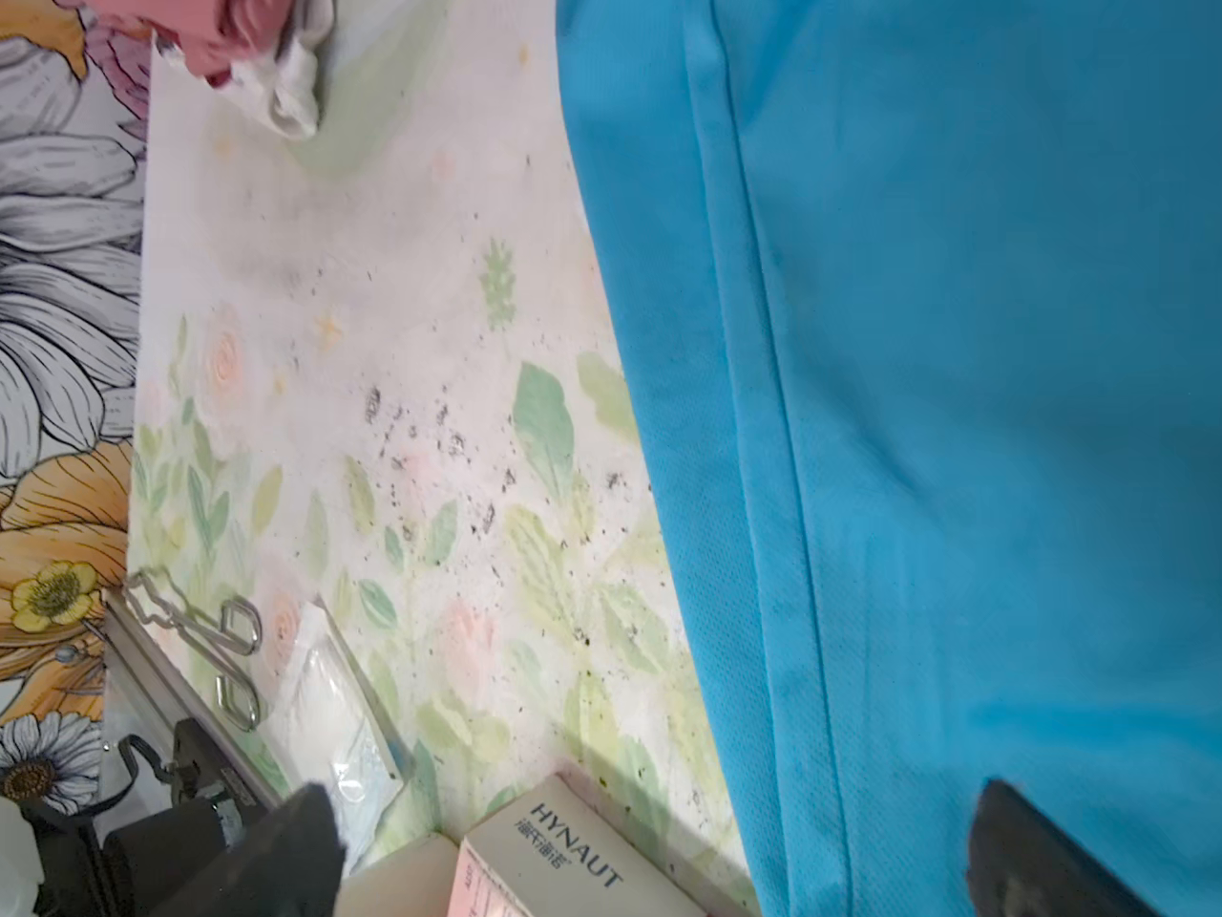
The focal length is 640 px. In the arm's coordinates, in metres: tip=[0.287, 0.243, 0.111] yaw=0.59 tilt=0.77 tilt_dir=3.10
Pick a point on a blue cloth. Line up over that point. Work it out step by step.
Blue cloth: at (1119, 507)
Where the gripper would land: (871, 638)
Offset right in the picture: about 0.052 m
Offset up in the picture: about 0.037 m
Picture right, in the arm's axes = (cos(yaw), sin(yaw)) = (cos(0.59), sin(0.59)) = (0.831, 0.556)
Picture up, in the arm's axes = (-sin(yaw), cos(yaw)) = (-0.556, 0.831)
Move = offset right * picture right + offset up * picture up = 0.052 * (0.831, 0.556) + 0.037 * (-0.556, 0.831) = (0.023, 0.060) m
New position = tip + move = (0.287, 0.243) + (0.023, 0.060) = (0.310, 0.303) m
Length of the move = sqrt(0.023^2 + 0.060^2) = 0.064 m
Lined up to begin with (within 0.02 m)? 0.064 >= 0.02, so no
